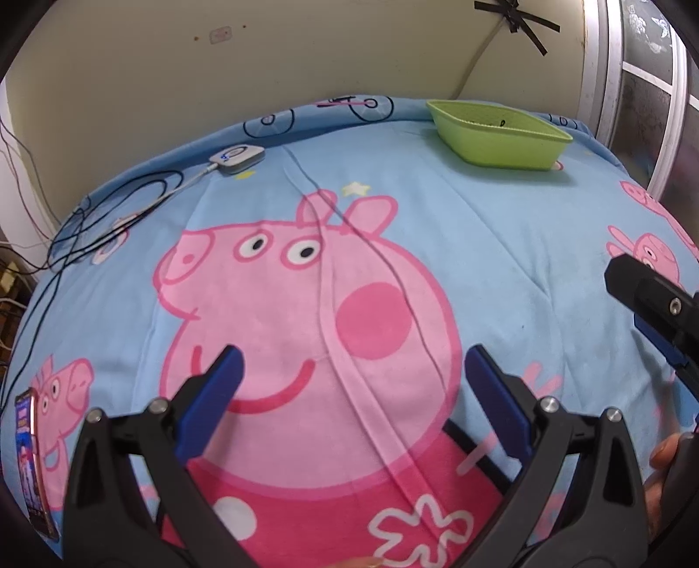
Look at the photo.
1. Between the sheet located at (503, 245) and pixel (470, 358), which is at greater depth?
The sheet located at (503, 245).
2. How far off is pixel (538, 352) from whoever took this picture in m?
~0.117 m.
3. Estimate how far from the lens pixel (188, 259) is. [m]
~0.198 m.
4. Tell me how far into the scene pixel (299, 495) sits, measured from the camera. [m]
~0.087 m.
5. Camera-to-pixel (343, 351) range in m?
~0.135 m.
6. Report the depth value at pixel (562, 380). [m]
~0.103 m.
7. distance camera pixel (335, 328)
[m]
~0.144 m.
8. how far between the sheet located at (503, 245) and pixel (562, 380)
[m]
~0.106 m.
